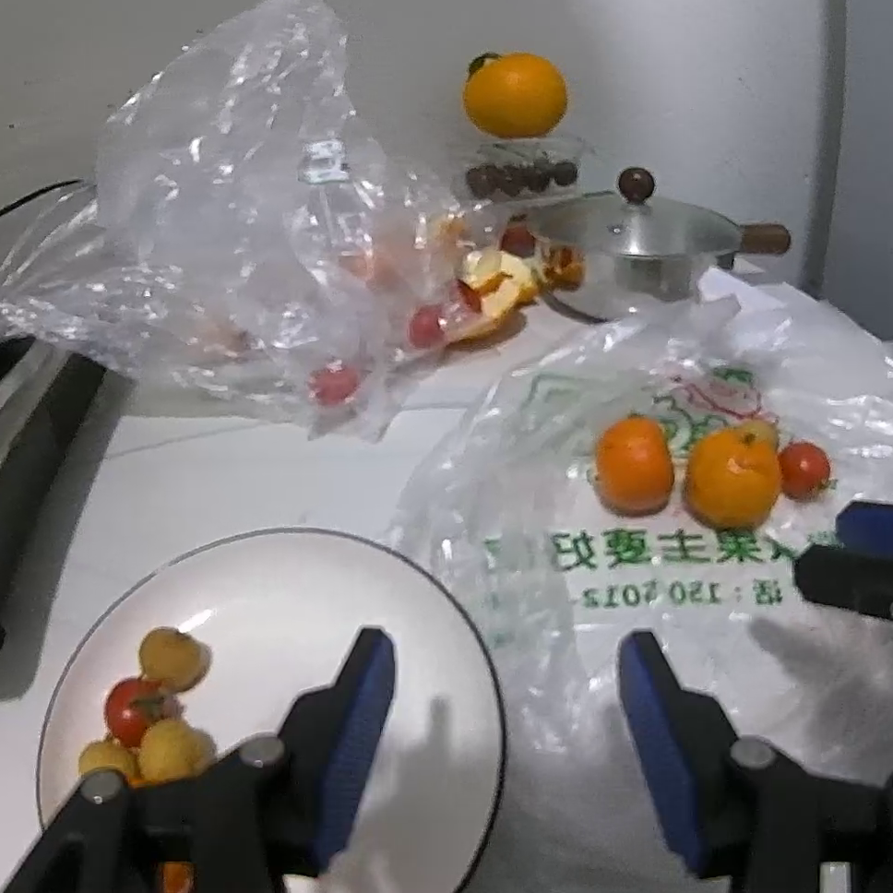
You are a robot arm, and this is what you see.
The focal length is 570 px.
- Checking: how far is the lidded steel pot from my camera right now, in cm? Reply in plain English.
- Its depth is about 36.2 cm.
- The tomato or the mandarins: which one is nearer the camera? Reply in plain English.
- It looks like the tomato is nearer.
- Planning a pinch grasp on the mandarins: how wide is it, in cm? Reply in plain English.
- Best guess: 3.6 cm.
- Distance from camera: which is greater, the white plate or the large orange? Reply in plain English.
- The large orange, by depth.
